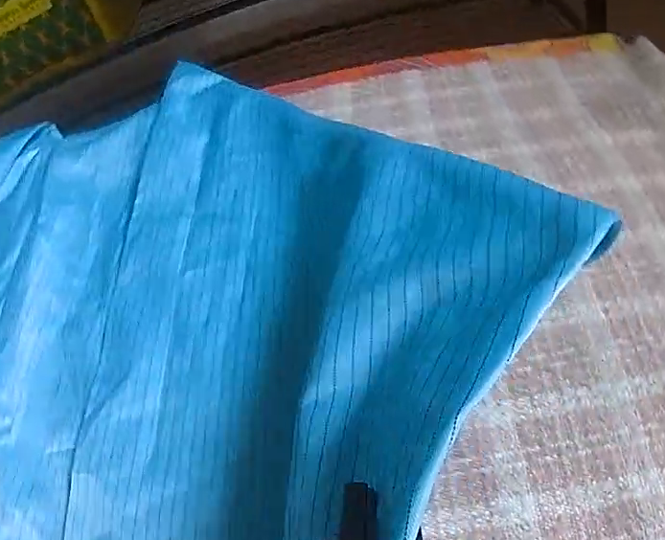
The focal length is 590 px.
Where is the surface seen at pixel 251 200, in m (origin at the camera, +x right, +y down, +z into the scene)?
(-0.042, -0.037, 0.308)

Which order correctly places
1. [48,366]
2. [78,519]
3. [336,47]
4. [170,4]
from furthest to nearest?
[336,47] > [170,4] > [48,366] > [78,519]

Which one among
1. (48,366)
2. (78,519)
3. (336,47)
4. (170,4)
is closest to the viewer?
(78,519)

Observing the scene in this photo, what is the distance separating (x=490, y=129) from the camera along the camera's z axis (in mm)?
327

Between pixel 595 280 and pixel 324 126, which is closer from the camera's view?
pixel 595 280

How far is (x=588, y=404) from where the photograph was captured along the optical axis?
7.99 inches

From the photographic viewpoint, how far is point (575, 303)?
9.21 inches

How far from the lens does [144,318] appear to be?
0.28 m

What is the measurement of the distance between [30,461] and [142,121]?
0.807 feet

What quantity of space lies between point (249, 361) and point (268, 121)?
0.16 meters

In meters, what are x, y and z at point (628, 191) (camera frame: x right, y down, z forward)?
(0.147, -0.043, 0.270)

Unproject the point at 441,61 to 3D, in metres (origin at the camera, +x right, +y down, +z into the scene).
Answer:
(0.074, -0.148, 0.394)

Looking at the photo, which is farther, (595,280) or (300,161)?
(300,161)

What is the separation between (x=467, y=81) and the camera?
0.37 meters

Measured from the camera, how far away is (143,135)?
382 millimetres

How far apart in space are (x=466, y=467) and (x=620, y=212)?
150 mm

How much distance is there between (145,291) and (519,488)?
7.92 inches

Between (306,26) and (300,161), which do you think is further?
(306,26)

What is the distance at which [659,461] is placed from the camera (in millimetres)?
180

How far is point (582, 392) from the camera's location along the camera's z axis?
20.7cm

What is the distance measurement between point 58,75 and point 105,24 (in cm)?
12.1

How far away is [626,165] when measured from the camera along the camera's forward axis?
283 mm

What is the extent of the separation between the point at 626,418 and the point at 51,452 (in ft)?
0.80
